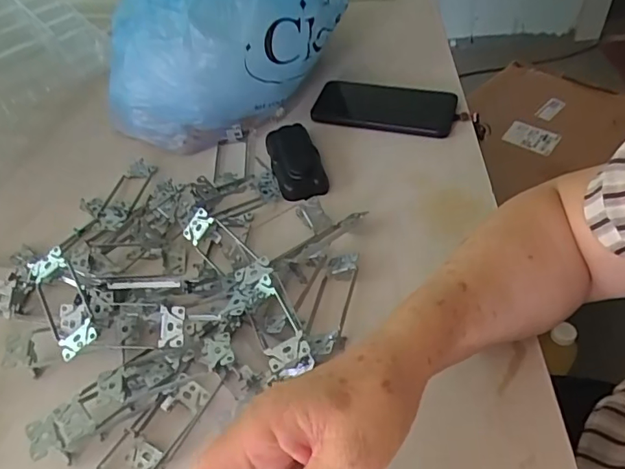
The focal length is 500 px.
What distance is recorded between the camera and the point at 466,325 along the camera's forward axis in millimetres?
323

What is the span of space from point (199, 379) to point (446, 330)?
200mm

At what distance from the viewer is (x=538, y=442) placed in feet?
1.16

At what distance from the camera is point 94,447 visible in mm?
374

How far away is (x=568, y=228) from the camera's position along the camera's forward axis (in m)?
0.37

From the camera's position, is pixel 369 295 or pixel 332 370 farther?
pixel 369 295

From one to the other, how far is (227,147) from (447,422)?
399 mm

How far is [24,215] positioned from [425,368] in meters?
0.48

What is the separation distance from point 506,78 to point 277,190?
86.9cm

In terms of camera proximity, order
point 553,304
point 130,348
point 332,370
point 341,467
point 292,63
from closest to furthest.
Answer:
point 341,467 → point 332,370 → point 553,304 → point 130,348 → point 292,63

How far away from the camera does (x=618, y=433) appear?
414 millimetres

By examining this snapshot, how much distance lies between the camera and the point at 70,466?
367mm

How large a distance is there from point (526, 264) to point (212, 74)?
1.189 feet

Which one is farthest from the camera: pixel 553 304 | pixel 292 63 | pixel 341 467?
pixel 292 63

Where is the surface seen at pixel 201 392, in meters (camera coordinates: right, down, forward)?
(-0.086, 0.123, 0.388)

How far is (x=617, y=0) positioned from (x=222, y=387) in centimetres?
193.9

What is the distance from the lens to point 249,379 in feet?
1.26

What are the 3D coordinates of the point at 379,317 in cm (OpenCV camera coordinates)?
(5.8, 7.1, 43.2)

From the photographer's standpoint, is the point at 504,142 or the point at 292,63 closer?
the point at 292,63

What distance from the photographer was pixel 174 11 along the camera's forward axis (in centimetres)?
51.8

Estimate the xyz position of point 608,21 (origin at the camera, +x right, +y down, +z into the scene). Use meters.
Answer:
(1.042, -0.750, 1.764)

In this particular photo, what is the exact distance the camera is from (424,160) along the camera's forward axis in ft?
1.77
